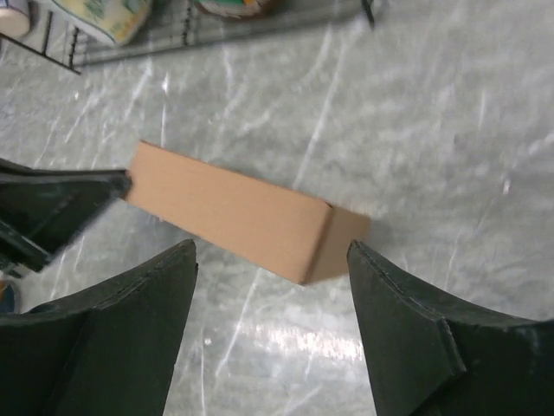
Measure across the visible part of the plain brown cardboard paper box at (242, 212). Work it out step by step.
Physical size ≈ 4.9 cm
Edge pixels: (228, 251), (256, 179)
Apparent size = √((256 - 228)² + (251 - 179)²) = 77 px
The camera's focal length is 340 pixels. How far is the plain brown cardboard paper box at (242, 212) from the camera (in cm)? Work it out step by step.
Distance from the camera = focal length × physical size / apparent size = 340 × 4.9 / 77 = 21.6 cm
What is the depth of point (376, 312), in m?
0.102
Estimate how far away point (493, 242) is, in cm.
23.7
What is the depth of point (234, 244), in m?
0.220
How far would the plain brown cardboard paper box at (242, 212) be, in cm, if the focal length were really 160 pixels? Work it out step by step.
Distance from the camera = focal length × physical size / apparent size = 160 × 4.9 / 77 = 10.2 cm
